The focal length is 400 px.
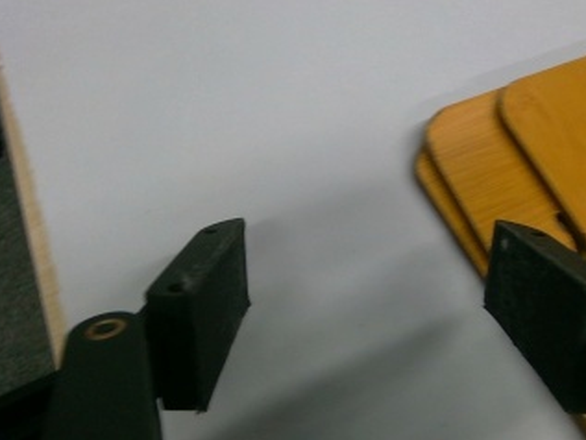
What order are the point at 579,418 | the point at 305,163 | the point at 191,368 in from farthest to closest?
the point at 305,163 → the point at 579,418 → the point at 191,368

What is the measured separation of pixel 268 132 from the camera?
0.460 ft

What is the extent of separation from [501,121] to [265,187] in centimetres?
8.2

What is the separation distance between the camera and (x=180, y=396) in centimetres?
7.1

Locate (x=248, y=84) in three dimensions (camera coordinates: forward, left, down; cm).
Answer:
(14.8, 1.6, -4.9)

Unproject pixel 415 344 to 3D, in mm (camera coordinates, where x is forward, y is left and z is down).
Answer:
(112, -35, 36)

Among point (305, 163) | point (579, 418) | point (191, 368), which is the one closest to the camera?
point (191, 368)

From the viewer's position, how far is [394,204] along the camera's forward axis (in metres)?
0.128

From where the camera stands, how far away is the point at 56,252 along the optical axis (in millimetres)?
128

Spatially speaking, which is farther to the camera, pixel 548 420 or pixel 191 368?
pixel 548 420

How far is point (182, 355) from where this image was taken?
6.9 cm

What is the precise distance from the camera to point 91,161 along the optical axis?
0.139 meters

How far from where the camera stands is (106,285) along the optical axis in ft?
0.405

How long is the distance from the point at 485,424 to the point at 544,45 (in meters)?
0.143

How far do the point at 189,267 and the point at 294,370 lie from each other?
53 mm

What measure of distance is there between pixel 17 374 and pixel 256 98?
849mm

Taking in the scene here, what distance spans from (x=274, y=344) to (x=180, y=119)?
0.083m

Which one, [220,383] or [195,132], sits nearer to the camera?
[220,383]

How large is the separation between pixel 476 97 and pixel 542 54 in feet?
0.153

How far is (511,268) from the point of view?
0.269 feet

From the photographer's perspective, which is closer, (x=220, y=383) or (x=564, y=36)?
(x=220, y=383)

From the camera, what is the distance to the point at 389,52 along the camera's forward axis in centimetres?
15.1

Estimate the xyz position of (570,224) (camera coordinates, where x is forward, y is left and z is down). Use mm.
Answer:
(113, -84, 1)
